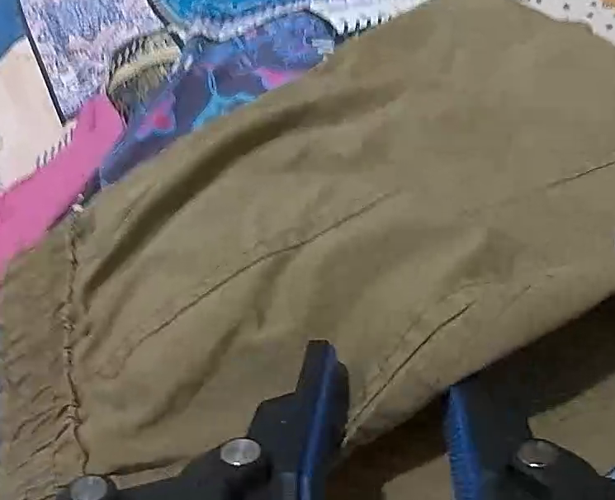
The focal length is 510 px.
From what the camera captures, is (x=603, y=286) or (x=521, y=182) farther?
(x=521, y=182)

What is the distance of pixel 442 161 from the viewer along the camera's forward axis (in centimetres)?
20.6

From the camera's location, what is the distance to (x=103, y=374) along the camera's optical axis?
15.5cm

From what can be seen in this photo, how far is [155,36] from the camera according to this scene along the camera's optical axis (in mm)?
473

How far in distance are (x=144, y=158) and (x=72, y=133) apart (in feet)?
0.726

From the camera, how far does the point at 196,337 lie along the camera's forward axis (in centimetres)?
14.5

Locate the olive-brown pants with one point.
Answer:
(356, 210)

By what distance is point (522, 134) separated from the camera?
21.6 cm

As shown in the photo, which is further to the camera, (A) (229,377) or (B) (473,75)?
(B) (473,75)

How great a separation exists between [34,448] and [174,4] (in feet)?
1.828

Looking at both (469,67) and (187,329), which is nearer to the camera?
(187,329)

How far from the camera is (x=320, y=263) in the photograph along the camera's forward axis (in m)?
0.149

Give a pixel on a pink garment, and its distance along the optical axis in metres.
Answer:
(17, 210), 0.439 metres

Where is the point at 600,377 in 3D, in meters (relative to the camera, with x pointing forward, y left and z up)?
(0.125, -0.083, -0.038)

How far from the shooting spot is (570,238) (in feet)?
0.521

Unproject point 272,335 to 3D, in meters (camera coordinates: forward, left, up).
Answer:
(0.144, 0.010, -0.024)

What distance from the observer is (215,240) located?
0.573 ft

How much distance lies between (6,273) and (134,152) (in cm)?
12.7

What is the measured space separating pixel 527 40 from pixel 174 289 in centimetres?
28.1
